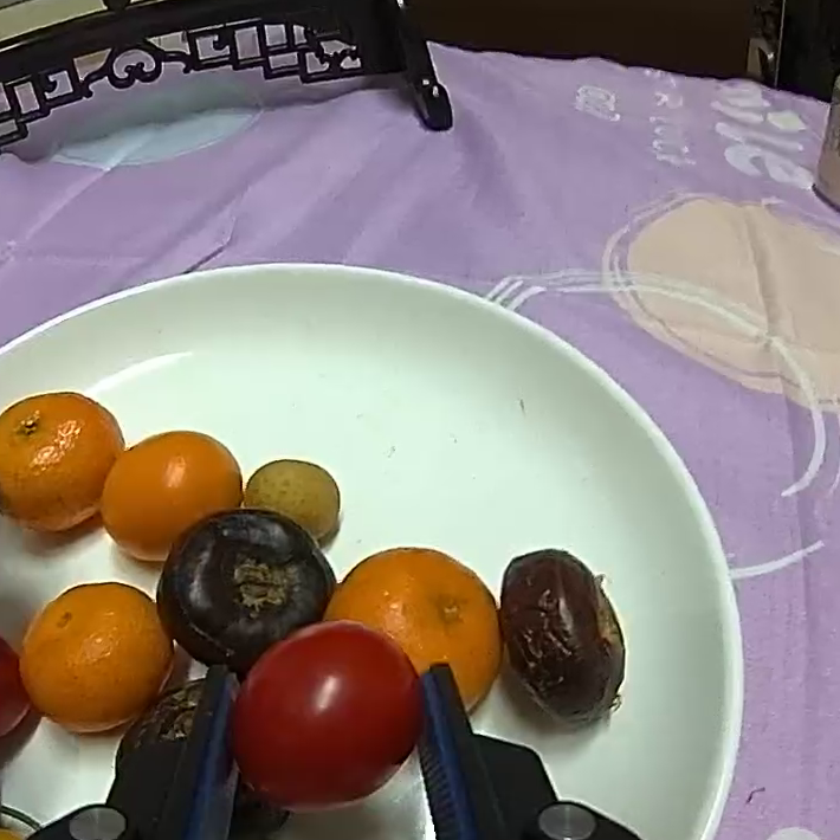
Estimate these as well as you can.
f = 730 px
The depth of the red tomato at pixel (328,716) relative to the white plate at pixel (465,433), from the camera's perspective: closer.
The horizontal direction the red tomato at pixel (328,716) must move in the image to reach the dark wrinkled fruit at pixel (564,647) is right.
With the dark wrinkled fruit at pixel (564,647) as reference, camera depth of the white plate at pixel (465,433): farther.
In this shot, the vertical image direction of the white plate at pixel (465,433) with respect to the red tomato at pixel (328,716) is up.
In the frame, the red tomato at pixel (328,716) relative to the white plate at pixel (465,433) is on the left.
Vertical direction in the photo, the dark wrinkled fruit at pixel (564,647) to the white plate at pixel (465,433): up.
